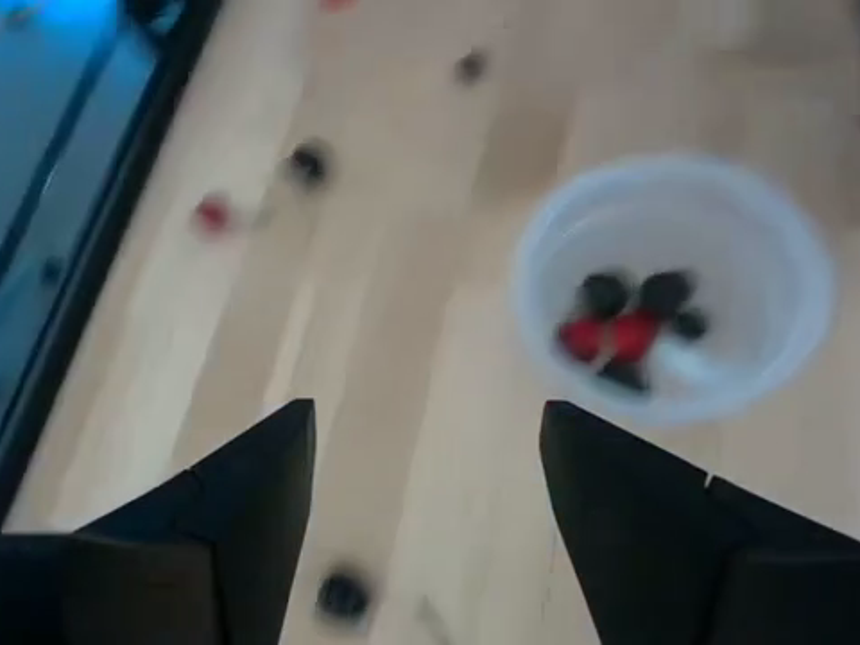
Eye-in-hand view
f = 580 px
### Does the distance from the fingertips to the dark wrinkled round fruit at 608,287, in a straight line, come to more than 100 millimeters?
Yes.

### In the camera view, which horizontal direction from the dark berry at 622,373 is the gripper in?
Left.

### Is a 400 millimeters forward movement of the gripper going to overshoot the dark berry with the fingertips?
Yes.

